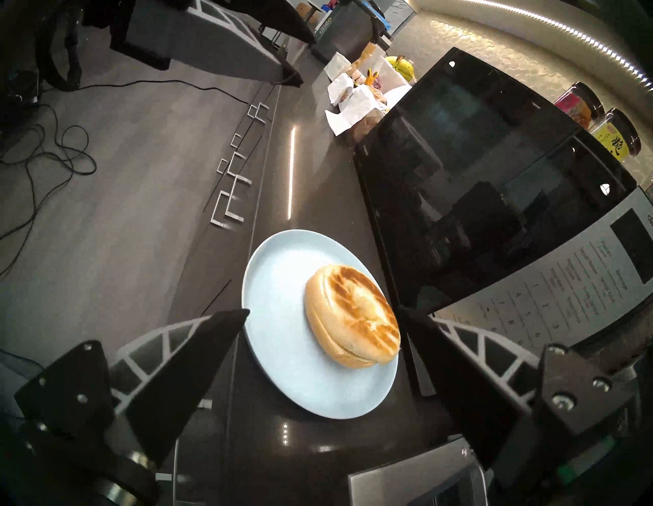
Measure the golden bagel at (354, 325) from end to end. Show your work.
Physical span ≈ 9.9 cm
Opposite edges: (323, 266), (375, 364)
Apparent span = sqrt((375 - 323)^2 + (364 - 266)^2) = 111 px
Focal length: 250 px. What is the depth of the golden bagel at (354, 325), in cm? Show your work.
Distance = focal length * physical span / apparent span = 250 * 9.9 / 111 = 22.3 cm
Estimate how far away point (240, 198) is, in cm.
40.6
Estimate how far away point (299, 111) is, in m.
0.531
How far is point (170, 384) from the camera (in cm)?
6.6
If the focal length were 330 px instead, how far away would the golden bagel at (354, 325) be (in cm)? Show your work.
Distance = focal length * physical span / apparent span = 330 * 9.9 / 111 = 29.4 cm
